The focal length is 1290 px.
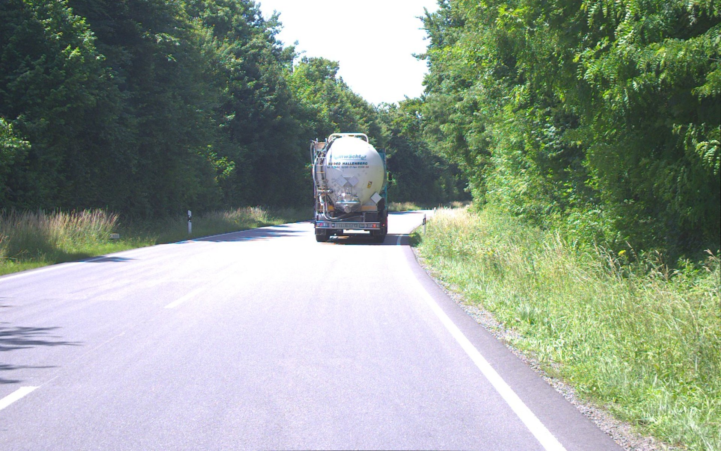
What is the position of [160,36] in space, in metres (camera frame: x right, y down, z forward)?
(-8.33, -7.70, 54.18)

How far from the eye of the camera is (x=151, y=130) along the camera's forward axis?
179 ft

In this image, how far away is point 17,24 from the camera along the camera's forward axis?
43.8 meters

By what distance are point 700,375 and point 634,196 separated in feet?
45.7

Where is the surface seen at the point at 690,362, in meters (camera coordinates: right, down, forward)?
(3.04, 1.29, 11.80)

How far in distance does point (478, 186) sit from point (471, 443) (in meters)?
61.8

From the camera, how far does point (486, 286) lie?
22.5 metres

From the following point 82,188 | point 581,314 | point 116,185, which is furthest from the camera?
point 116,185

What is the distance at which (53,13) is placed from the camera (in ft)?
145

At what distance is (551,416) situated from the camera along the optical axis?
9.29m

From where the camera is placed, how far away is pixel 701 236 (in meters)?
21.7

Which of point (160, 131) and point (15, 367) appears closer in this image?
point (15, 367)

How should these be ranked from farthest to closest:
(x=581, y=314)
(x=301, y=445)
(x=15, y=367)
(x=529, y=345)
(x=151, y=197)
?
(x=151, y=197) → (x=581, y=314) → (x=529, y=345) → (x=15, y=367) → (x=301, y=445)

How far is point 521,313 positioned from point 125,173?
3840 centimetres

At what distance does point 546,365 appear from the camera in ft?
41.3

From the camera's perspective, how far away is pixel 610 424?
9.27 m

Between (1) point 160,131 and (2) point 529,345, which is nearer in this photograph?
(2) point 529,345

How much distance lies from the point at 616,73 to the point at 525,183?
2456cm

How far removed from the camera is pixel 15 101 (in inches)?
1716

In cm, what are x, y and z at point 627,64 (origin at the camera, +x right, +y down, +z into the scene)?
(399, -230, 1904)

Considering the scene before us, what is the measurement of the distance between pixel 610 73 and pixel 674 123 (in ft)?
7.34

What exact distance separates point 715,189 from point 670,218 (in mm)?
3984

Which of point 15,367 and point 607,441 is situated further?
point 15,367
